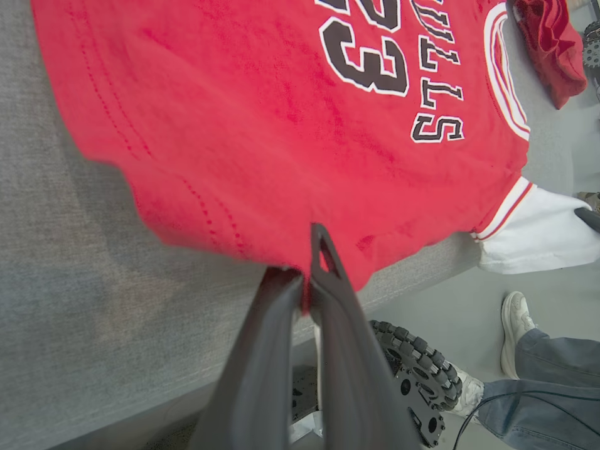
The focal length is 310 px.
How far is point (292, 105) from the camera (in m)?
0.171
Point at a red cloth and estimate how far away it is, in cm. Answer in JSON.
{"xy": [553, 38], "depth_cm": 33.6}
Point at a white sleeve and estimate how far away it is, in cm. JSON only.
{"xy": [536, 239], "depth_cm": 27.3}
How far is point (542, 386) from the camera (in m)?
0.600
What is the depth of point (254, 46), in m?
0.158
